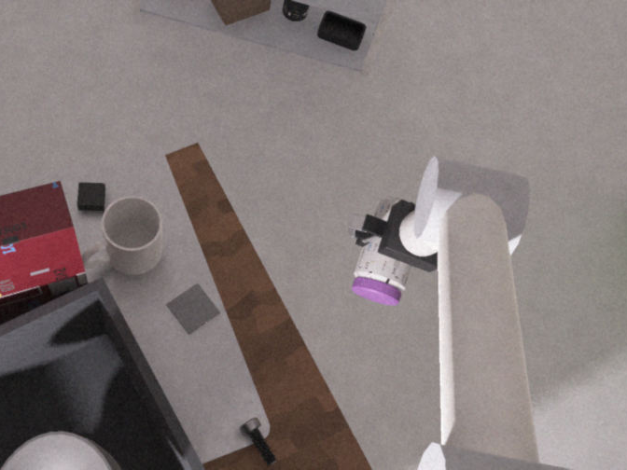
Q1. Range to the tile @ 193,309? Tell me briefly.
A1. That's 107.6 centimetres.

Q2. I'm wondering how far the block @ 90,196 is from the tile @ 193,309. Tell me briefly.
A2. Approximately 19.8 centimetres.

Q3. how far between the mug @ 129,231 and the bolt @ 258,440
Tell me briefly.
A3. Roughly 31.5 centimetres.

Q4. How much distance lies between the spot at pixel 28,330 and the spot at pixel 44,384, point to point? Tell me briefly.
A4. Roughly 14.8 centimetres.

Q5. Find the distance between the mug @ 129,231 and the camera. Tell me briefly.
A5. The depth is 110.2 centimetres.

